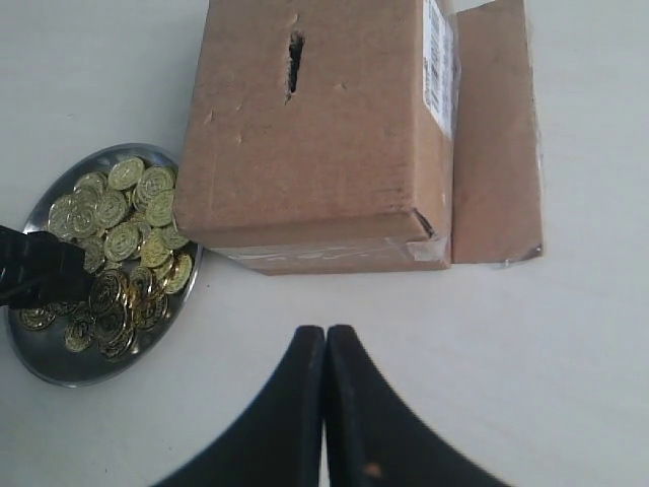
How much farther forward along the gripper's pointing direction is the plate at (42, 350) than the fingertips?
Options: 5.2 cm | 11.5 cm | 25.1 cm | 54.8 cm

25.1 cm

How far are the gripper fingertips from the gold coin at (125, 175)?
Options: 36.8 cm | 12.0 cm | 17.5 cm | 25.4 cm

36.8 cm

Quick one: is the plate at (42, 350) leftward of the tool tip?
Options: Yes | No

Yes

